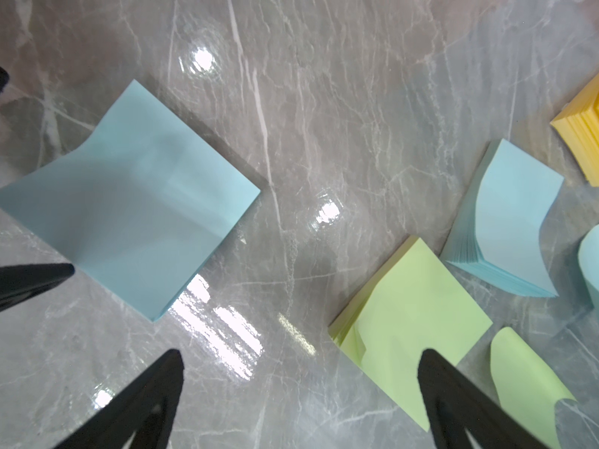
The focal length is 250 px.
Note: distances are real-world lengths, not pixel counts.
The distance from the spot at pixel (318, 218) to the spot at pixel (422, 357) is 81 mm.
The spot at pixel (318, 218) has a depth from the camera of 148 mm.
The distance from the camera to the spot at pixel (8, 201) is 98 mm.
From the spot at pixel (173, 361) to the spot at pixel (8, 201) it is 87 mm.
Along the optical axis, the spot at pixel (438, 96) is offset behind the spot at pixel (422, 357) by 55 mm.
